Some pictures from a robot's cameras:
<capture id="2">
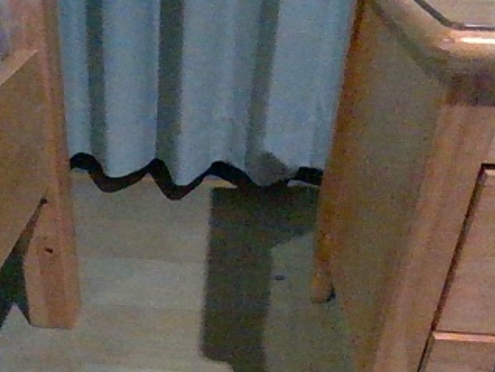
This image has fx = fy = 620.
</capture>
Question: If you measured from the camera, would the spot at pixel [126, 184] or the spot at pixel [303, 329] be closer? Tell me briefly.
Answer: Looks like the spot at pixel [303, 329].

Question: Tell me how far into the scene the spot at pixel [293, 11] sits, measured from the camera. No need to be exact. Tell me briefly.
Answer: 39 inches or so.

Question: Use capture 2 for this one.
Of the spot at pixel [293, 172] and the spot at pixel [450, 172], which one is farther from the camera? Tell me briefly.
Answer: The farther one is the spot at pixel [293, 172].

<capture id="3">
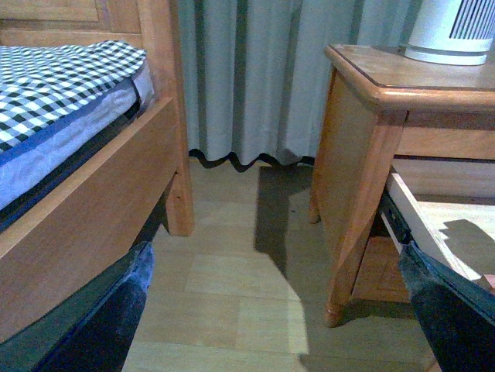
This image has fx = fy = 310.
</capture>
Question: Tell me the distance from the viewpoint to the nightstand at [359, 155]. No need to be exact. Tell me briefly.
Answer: That's 18 inches.

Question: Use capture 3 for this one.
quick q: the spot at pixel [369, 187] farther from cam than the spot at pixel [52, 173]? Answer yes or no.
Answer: Yes.

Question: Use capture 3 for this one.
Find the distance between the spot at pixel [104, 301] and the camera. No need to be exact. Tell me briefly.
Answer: The depth is 3 inches.

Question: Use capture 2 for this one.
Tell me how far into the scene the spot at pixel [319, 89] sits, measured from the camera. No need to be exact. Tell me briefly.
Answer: It's roughly 42 inches from the lens.

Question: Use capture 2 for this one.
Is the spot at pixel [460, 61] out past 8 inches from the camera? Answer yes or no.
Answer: Yes.

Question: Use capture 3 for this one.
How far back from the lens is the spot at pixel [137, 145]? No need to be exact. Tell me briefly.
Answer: It's roughly 19 inches from the lens.

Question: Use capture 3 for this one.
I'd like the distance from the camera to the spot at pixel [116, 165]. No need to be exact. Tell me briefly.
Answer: Approximately 16 inches.

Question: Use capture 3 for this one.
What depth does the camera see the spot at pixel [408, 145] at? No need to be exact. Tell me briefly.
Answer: Roughly 16 inches.

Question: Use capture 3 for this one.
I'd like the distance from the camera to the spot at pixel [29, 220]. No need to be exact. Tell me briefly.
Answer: 11 inches or so.

